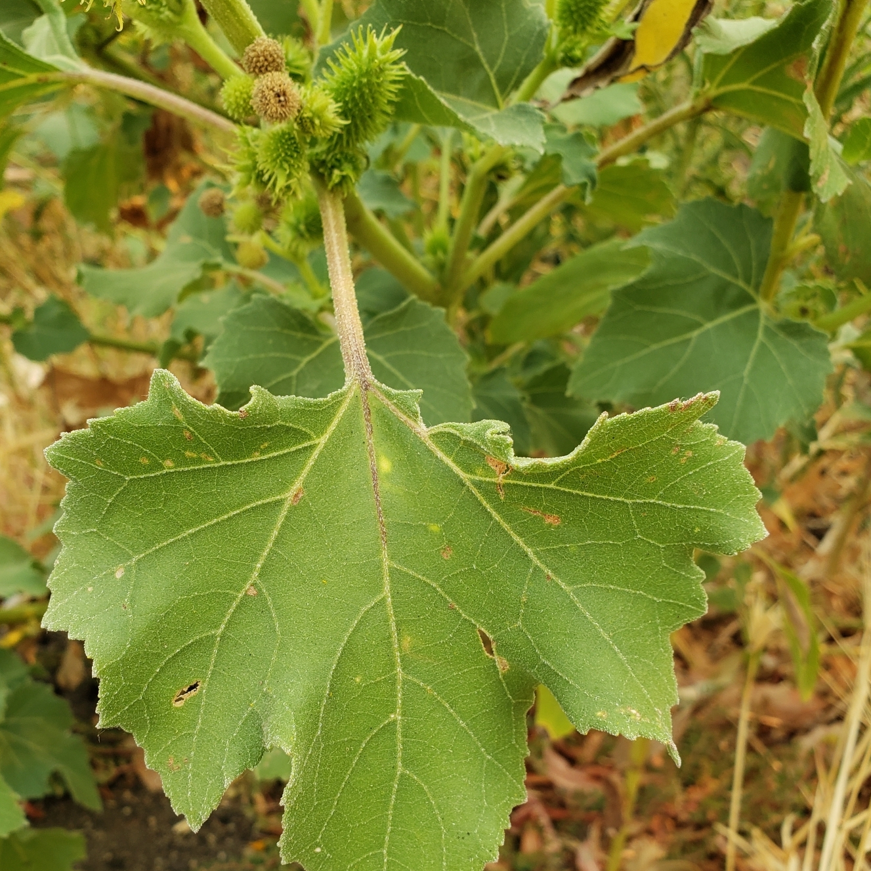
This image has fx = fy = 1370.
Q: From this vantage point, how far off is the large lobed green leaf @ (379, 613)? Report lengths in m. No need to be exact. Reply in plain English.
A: The z-distance from the camera to the large lobed green leaf @ (379, 613) is 0.24 m.
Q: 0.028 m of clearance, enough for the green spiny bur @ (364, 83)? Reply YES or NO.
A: YES
